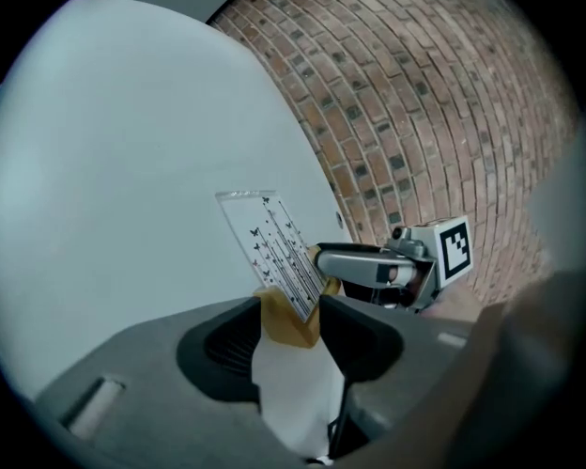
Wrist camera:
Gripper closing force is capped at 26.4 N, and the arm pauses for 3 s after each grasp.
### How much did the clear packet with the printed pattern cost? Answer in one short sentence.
The photo can't tell us its price.

### Report the depth value at the spot located at (289,320). No need to be exact.
10 centimetres.

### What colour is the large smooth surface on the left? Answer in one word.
White

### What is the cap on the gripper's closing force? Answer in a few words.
26.4 N

### hey which is further back, the spot at pixel (304,211) or the spot at pixel (212,145)
The spot at pixel (304,211).

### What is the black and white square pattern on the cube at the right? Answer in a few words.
A fiducial marker

